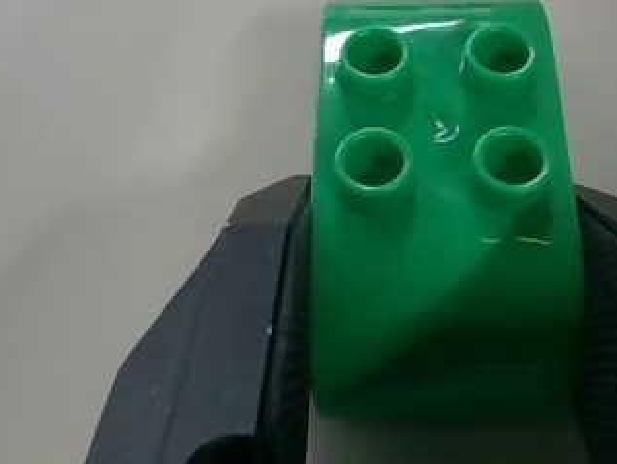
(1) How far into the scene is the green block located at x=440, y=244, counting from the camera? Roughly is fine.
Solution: about 8cm
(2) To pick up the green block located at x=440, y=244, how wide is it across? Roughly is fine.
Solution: about 3cm
